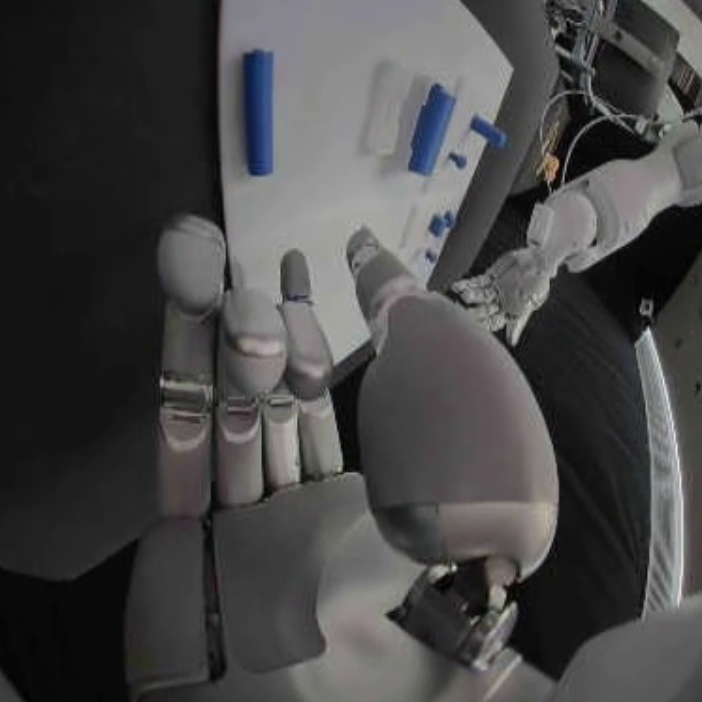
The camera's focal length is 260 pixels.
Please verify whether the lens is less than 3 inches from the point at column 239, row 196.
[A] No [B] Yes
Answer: [A] No
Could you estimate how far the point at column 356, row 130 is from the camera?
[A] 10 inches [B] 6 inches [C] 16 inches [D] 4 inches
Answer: [B] 6 inches
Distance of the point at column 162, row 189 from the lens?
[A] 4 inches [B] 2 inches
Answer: [A] 4 inches
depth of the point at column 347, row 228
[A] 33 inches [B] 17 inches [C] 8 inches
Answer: [C] 8 inches
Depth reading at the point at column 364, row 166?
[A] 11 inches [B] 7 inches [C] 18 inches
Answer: [B] 7 inches
